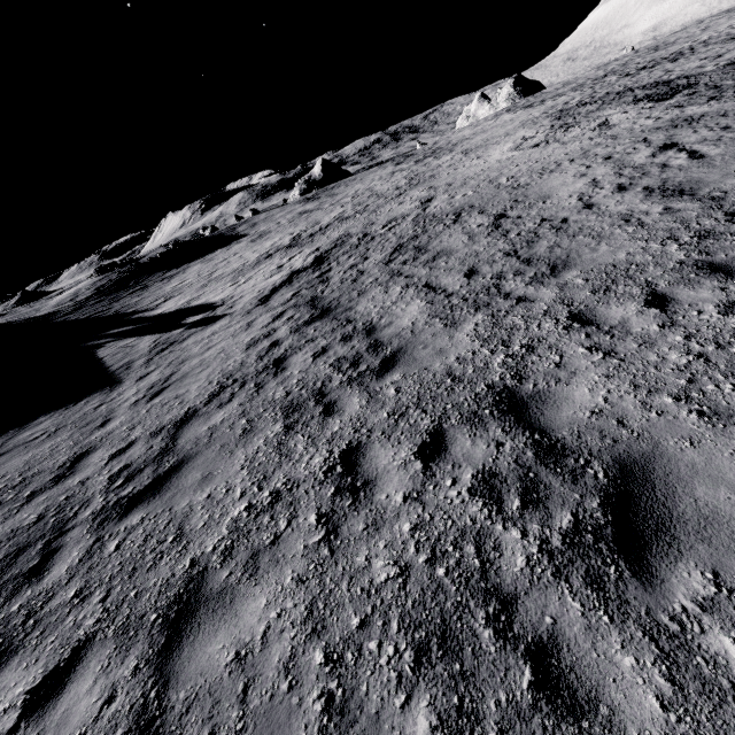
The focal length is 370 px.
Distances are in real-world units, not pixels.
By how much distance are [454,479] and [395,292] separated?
21.5 ft

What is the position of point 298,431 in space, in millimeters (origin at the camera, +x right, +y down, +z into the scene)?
(-1040, 954, 5500)

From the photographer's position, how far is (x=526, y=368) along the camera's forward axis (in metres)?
5.12

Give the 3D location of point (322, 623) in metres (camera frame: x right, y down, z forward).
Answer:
(-0.37, 2.07, 2.97)

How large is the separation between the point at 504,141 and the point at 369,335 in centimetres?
2876

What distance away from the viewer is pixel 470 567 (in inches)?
118

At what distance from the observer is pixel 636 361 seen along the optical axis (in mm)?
4496

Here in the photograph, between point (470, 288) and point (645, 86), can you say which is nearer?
point (470, 288)

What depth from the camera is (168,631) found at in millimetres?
3328

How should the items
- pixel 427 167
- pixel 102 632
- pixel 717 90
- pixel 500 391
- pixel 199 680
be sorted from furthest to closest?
pixel 427 167, pixel 717 90, pixel 500 391, pixel 102 632, pixel 199 680

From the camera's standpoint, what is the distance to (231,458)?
5.41 meters

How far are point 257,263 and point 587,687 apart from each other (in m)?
23.5

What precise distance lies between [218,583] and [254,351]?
247 inches

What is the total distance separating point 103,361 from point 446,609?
48.4 ft

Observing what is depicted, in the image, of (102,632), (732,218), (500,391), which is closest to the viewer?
(102,632)

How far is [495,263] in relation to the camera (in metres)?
8.85

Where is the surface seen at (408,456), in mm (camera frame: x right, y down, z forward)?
(480, 1048, 4328)

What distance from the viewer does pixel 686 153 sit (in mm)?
10555

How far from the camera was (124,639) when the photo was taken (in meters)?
3.39

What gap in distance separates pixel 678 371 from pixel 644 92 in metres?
29.6

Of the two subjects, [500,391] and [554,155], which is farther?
[554,155]

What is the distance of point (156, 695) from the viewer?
2881mm

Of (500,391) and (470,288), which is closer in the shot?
(500,391)
